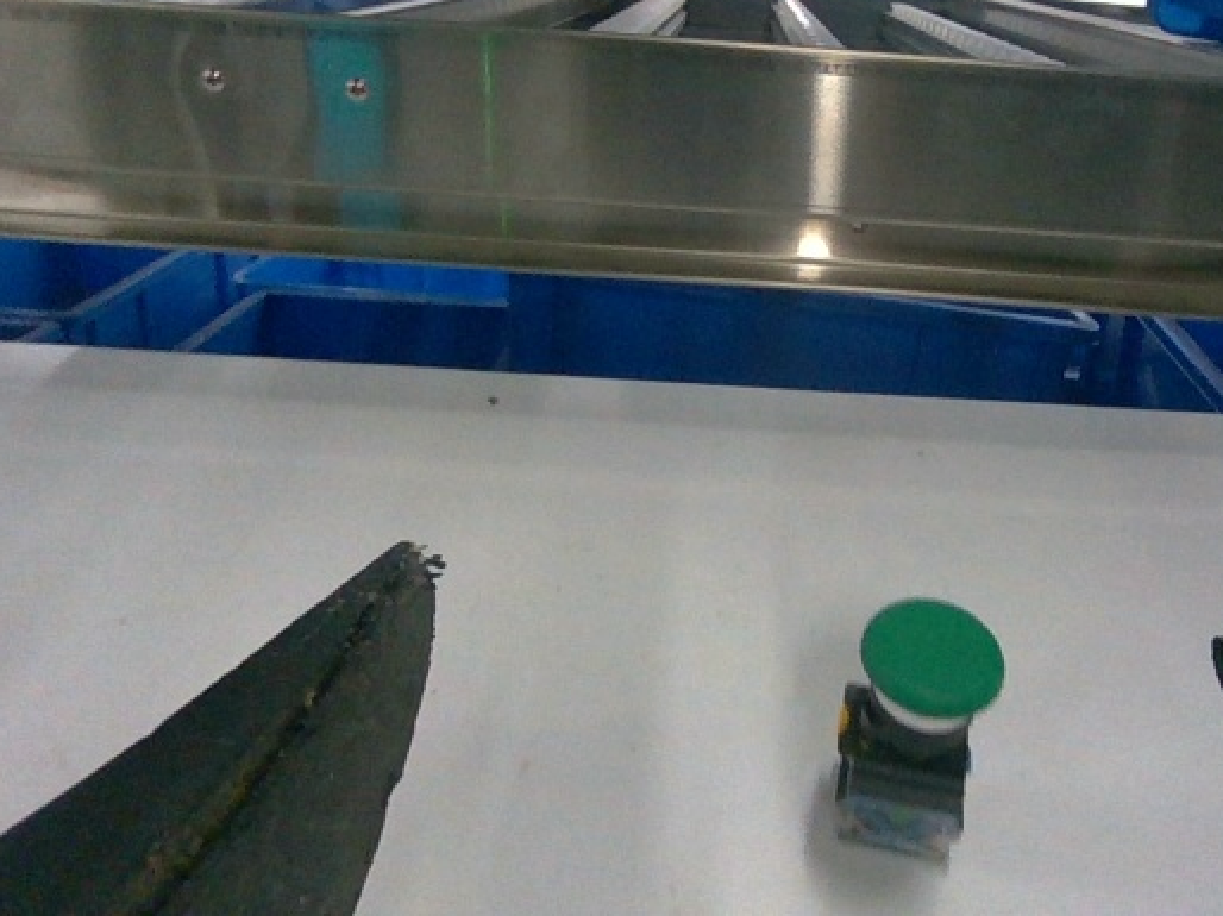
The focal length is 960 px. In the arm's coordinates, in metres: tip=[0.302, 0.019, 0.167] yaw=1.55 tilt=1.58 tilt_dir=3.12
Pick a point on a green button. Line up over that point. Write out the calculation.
Green button: at (924, 724)
Spot straight below the gripper: below the picture
Error right in the picture ~ 0.047 m
Error up in the picture ~ 0.094 m
Picture right, in the arm's axes = (cos(yaw), sin(yaw)) = (cos(1.55), sin(1.55)) = (0.021, 1.000)
Picture up, in the arm's axes = (-sin(yaw), cos(yaw)) = (-1.000, 0.021)
Move = error right * picture right + error up * picture up = 0.047 * (0.021, 1.000) + 0.094 * (-1.000, 0.021) = (-0.093, 0.049) m
Goal = tip + move = (0.302, 0.019) + (-0.093, 0.049) = (0.209, 0.068) m
Length of the move = sqrt((-0.093)**2 + 0.049**2) = 0.105 m
Lined up before moving (within 0.02 m)? 0.105 >= 0.02, so no
